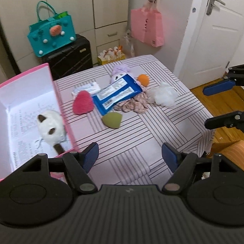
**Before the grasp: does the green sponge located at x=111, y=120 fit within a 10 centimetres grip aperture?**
Yes.

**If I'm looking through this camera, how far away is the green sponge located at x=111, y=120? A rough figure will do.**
0.34 metres.

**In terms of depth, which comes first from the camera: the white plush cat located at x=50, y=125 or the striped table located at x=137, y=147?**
The white plush cat.

